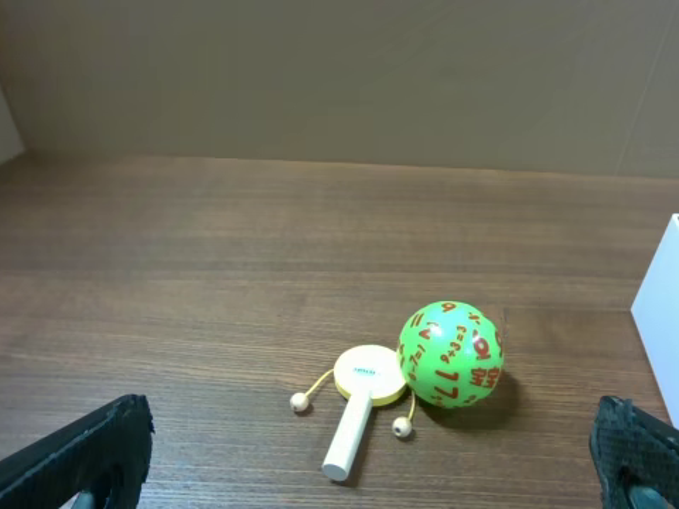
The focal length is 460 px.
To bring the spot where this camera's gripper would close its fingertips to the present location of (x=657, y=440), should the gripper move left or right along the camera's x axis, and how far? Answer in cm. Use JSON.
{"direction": "right", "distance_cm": 4.5}

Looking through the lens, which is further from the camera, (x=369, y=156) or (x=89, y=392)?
(x=369, y=156)

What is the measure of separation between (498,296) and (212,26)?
1.491ft

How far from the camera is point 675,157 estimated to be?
556 mm

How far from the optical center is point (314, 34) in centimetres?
54.5

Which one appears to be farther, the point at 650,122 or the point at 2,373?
the point at 650,122

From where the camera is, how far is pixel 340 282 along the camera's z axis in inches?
16.21

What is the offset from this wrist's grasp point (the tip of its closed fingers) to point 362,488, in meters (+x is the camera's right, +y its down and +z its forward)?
(0.007, 0.096, 0.158)

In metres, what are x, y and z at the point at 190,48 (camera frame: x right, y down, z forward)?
(-0.182, -0.253, 0.577)

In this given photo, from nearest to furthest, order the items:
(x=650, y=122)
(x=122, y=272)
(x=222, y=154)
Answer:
(x=122, y=272) < (x=650, y=122) < (x=222, y=154)

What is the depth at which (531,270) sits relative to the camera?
0.41 m

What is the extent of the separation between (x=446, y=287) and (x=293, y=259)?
0.479ft

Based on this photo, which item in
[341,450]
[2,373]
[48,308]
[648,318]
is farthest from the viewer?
[48,308]

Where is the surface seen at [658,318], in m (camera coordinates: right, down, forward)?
(0.220, 0.044, 0.298)

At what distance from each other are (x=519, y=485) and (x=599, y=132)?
477 mm

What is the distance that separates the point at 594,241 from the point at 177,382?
1.339 feet

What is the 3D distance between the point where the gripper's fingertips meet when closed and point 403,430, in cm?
19.4

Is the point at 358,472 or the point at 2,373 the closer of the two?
the point at 358,472

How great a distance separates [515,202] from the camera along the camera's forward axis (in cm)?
52.4

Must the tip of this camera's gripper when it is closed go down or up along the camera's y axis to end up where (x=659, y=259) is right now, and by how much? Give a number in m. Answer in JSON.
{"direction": "up", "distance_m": 0.031}

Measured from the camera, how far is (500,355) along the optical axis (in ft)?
0.87

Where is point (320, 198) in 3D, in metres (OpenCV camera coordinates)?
(-0.021, -0.066, 0.544)

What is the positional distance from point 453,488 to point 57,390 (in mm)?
265

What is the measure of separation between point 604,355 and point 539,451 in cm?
10.6

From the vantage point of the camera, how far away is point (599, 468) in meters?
0.09

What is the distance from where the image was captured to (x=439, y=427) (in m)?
0.28

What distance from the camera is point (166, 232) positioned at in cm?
49.2
